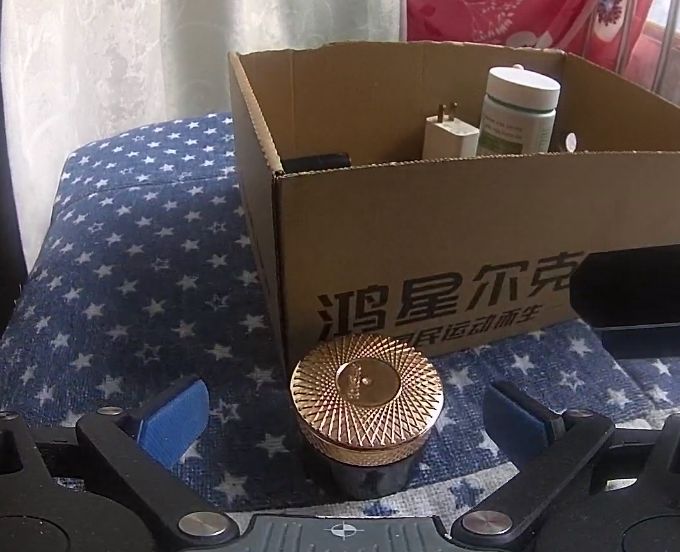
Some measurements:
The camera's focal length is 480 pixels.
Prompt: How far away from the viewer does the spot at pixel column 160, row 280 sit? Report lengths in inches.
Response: Roughly 10.9 inches

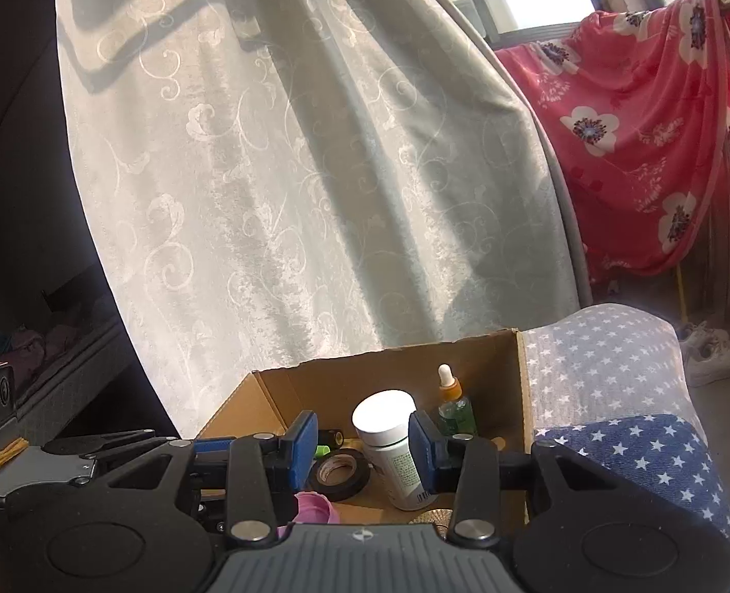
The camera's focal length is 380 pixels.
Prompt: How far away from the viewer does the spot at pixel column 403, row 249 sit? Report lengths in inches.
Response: Roughly 38.1 inches

